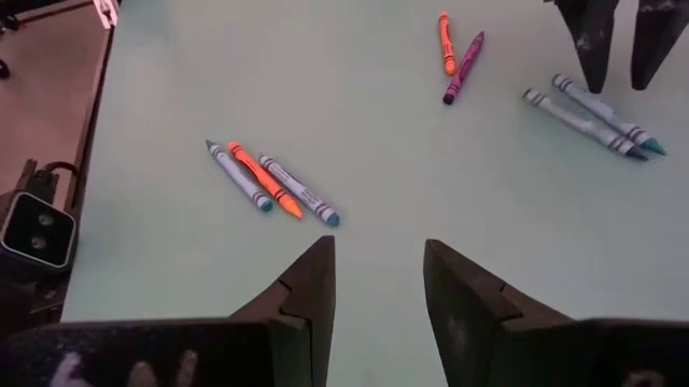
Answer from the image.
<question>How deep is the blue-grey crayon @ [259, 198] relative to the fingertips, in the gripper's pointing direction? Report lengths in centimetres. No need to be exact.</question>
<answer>About 13 cm.</answer>
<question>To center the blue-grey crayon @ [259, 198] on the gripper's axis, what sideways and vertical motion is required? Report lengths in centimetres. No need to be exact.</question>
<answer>Move the gripper 7 cm to the left and 3 cm down.</answer>
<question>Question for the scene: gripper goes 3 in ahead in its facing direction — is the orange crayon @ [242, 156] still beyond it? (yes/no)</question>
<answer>yes</answer>
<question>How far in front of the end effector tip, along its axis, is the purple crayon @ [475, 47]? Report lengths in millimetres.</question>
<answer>Roughly 225 mm.</answer>
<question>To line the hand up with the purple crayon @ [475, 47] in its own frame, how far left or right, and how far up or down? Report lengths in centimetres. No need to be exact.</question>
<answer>To line the gripper up with the purple crayon @ [475, 47] in its own frame, it should move 10 cm to the right and 7 cm up.</answer>
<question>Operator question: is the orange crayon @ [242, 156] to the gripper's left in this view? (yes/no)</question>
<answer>yes</answer>
